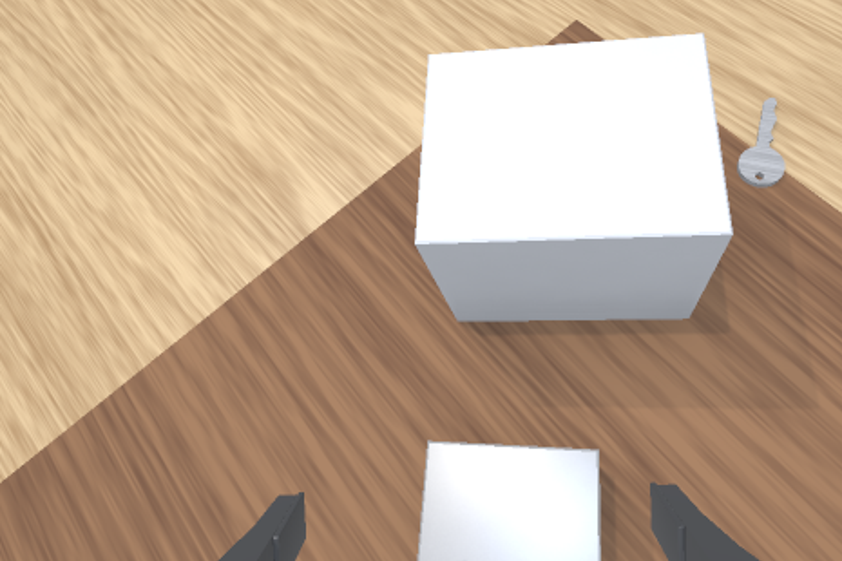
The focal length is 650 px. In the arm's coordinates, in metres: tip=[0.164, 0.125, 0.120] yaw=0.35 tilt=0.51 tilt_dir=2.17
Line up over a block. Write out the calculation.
Block: pixel (511, 518)
Going straight down, the gripper lands at: (520, 520)
Offset right in the picture ≈ -0.003 m
Offset up in the picture ≈ 0.001 m
Picture right, in the arm's axes = (cos(yaw), sin(yaw)) = (cos(0.35), sin(0.35)) = (0.939, 0.343)
Picture up, in the arm's axes = (-sin(yaw), cos(yaw)) = (-0.343, 0.939)
Move = offset right × picture right + offset up × picture up = -0.003 × (0.939, 0.343) + 0.001 × (-0.343, 0.939) = (-0.003, 0.000) m
Goal = tip + move = (0.164, 0.125) + (-0.003, 0.000) = (0.161, 0.125) m
Length of the move = √((-0.003)² + 0.000²) = 0.003 m
Already lined up (within 0.02 m)? 0.003 < 0.02, so yes
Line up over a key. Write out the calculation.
Key: pixel (761, 152)
Going straight down, the gripper lands at: (520, 520)
Offset right in the picture ≈ 0.118 m
Offset up in the picture ≈ 0.155 m
Picture right, in the arm's axes = (cos(yaw), sin(yaw)) = (cos(0.35), sin(0.35)) = (0.939, 0.343)
Picture up, in the arm's axes = (-sin(yaw), cos(yaw)) = (-0.343, 0.939)
Move = offset right × picture right + offset up × picture up = 0.118 × (0.939, 0.343) + 0.155 × (-0.343, 0.939) = (0.058, 0.186) m
Goal = tip + move = (0.164, 0.125) + (0.058, 0.186) = (0.222, 0.311) m
Length of the move = √(0.058² + 0.186²) = 0.195 m
Already lined up (within 0.02 m)? 0.195 ≥ 0.02, so no
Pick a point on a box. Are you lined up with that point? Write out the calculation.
Box: pixel (573, 180)
Going straight down, the gripper lands at: (520, 520)
Offset right in the picture ≈ 0.027 m
Offset up in the picture ≈ 0.103 m
Picture right, in the arm's axes = (cos(yaw), sin(yaw)) = (cos(0.35), sin(0.35)) = (0.939, 0.343)
Picture up, in the arm's axes = (-sin(yaw), cos(yaw)) = (-0.343, 0.939)
Move = offset right × picture right + offset up × picture up = 0.027 × (0.939, 0.343) + 0.103 × (-0.343, 0.939) = (-0.010, 0.106) m
Goal = tip + move = (0.164, 0.125) + (-0.010, 0.106) = (0.154, 0.231) m
Length of the move = √((-0.010)² + 0.106²) = 0.106 m
Lined up (within 0.02 m)? 0.106 ≥ 0.02, so no
